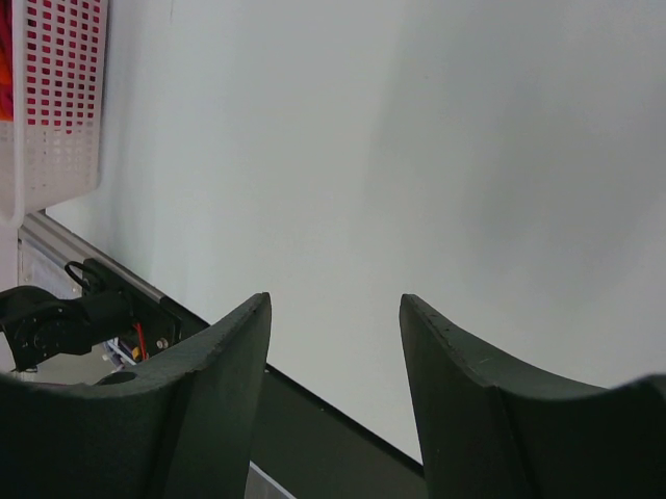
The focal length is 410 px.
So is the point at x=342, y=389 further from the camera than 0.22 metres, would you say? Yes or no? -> yes
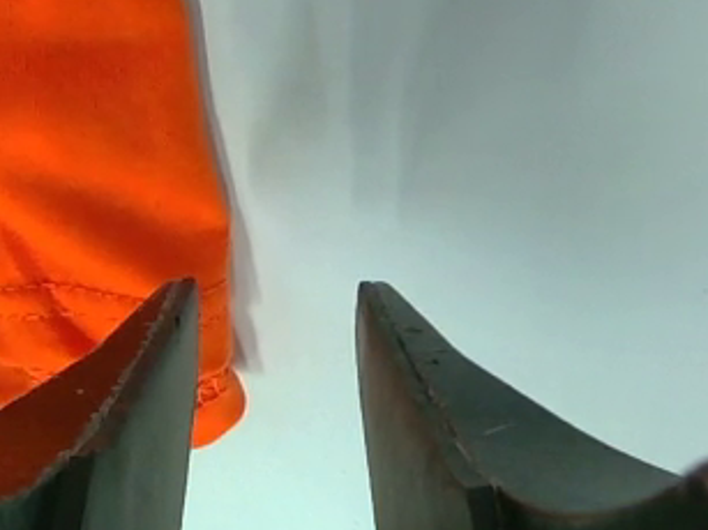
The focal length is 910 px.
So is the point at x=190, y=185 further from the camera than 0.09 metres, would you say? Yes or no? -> yes
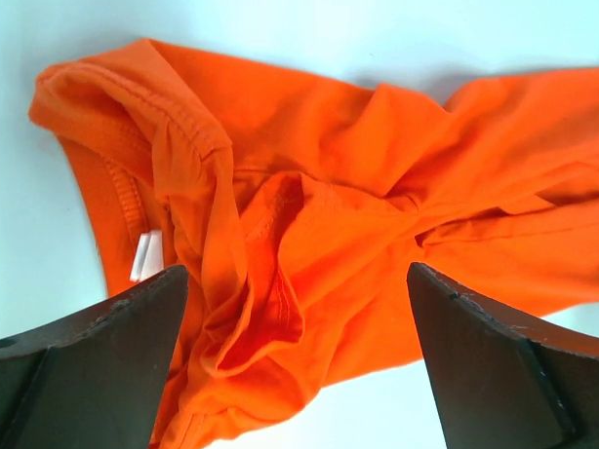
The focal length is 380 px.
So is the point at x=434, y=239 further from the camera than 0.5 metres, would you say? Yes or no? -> no
